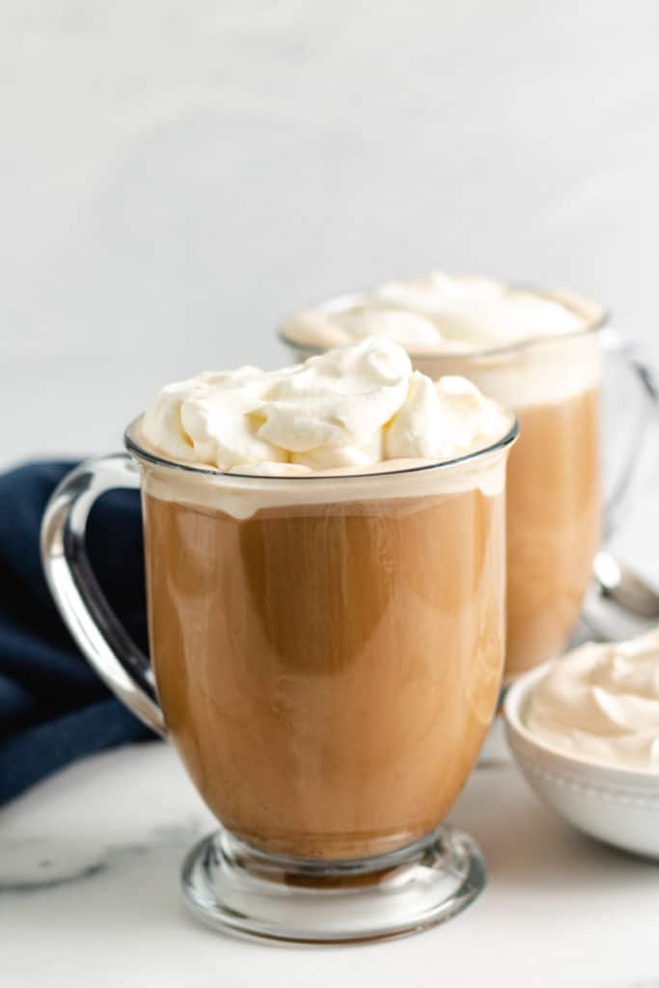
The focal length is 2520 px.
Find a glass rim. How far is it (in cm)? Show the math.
Pixel: (314, 478)
Edges: (138, 459), (515, 439)
Span in pixels = sqrt((515 - 138)^2 + (459 - 439)^2) = 378 px
True span: about 9.1 cm
Distance from the camera = focal length * true span / span in pixels = 2520 * 9.1 / 378 = 60.7 cm
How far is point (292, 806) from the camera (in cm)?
63.2
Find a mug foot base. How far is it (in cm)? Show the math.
Pixel: (333, 890)
Edges: (184, 895), (484, 883)
Span in pixels = sqrt((484 - 184)^2 + (895 - 883)^2) = 300 px
True span: about 7.7 cm
Distance from the camera = focal length * true span / span in pixels = 2520 * 7.7 / 300 = 64.7 cm
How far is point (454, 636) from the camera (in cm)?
62.5
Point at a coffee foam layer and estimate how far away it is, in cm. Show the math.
Pixel: (323, 485)
Edges: (146, 491), (504, 477)
Span in pixels = sqrt((504 - 146)^2 + (491 - 477)^2) = 358 px
True span: about 8.6 cm
Distance from the camera = focal length * true span / span in pixels = 2520 * 8.6 / 358 = 60.5 cm
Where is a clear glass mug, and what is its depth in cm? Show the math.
Pixel: (311, 673)
Edges: (243, 477), (398, 935)
Span in pixels = sqrt((398 - 243)^2 + (935 - 477)^2) = 484 px
True span: about 12.0 cm
Distance from the camera = focal length * true span / span in pixels = 2520 * 12.0 / 484 = 62.5 cm
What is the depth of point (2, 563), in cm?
76.0
